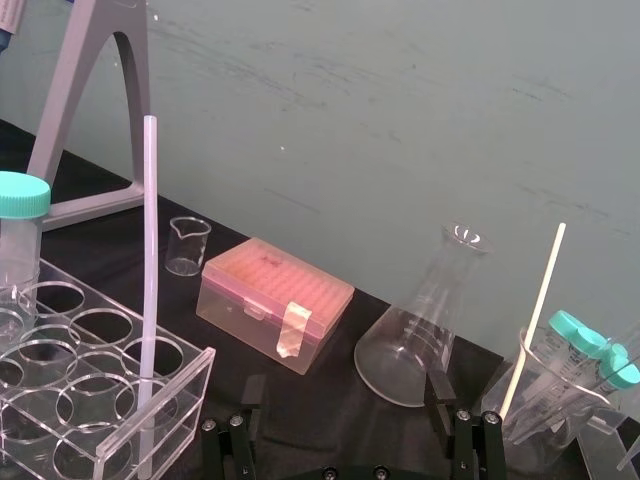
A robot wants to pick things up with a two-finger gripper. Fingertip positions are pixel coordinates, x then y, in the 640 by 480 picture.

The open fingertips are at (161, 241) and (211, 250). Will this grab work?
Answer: Yes

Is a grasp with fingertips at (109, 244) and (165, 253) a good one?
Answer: No

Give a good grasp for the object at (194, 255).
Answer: [[155, 245], [215, 256]]

